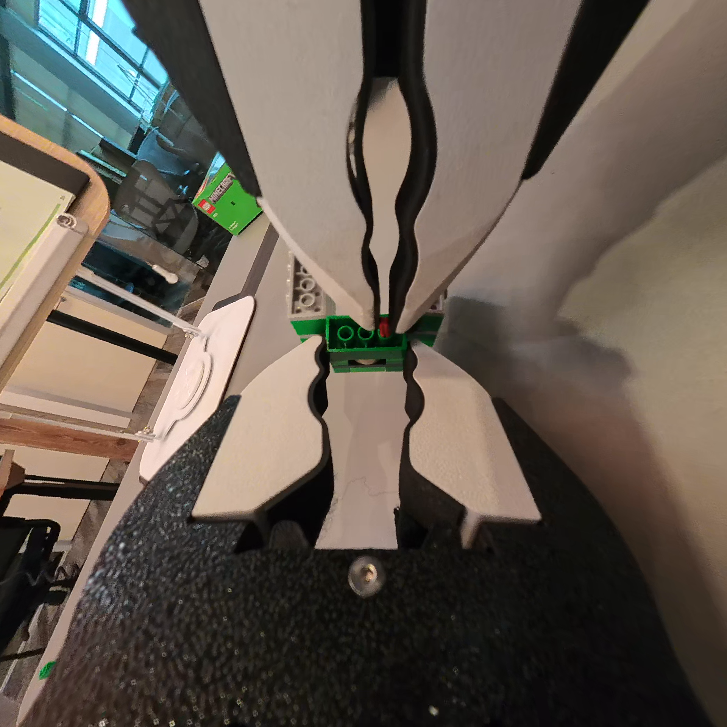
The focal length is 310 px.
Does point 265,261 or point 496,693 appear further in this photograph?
point 265,261

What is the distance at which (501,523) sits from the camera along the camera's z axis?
62 mm

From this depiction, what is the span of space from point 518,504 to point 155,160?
13.898 ft

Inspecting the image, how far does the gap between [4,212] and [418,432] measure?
389mm

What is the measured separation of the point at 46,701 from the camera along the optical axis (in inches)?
1.59

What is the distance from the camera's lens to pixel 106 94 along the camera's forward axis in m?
4.363

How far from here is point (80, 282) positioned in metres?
3.000

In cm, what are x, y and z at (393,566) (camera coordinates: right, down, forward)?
(0.5, 3.4, 5.1)

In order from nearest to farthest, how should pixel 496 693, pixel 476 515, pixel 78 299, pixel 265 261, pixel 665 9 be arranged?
pixel 496 693
pixel 476 515
pixel 665 9
pixel 265 261
pixel 78 299

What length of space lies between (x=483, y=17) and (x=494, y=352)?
0.115 m

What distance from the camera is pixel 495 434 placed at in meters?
0.081

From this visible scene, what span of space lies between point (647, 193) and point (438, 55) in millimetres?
129

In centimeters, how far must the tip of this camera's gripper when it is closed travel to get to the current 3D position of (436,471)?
8.2

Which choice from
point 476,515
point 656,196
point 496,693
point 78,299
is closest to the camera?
point 496,693

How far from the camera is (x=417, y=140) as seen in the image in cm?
7.0

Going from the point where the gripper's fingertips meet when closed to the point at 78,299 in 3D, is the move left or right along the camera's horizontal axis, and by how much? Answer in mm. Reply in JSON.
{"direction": "left", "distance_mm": 2664}

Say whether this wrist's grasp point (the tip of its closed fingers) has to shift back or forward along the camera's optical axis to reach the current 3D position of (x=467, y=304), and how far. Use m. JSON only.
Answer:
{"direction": "forward", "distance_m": 0.020}

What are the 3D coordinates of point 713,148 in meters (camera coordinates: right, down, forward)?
(0.135, -0.083, 0.118)

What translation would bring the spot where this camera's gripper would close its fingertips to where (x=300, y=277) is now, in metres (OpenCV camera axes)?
(-0.028, -0.029, -0.010)

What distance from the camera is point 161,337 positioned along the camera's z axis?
10.980 feet

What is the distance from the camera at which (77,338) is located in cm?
282.8

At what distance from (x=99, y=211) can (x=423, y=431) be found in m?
0.384

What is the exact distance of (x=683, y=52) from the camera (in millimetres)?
140

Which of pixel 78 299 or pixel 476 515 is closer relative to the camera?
pixel 476 515

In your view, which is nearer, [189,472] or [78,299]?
[189,472]

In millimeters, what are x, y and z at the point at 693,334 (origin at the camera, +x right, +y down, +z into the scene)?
(110, -10, 101)

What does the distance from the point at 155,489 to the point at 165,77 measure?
5.765m
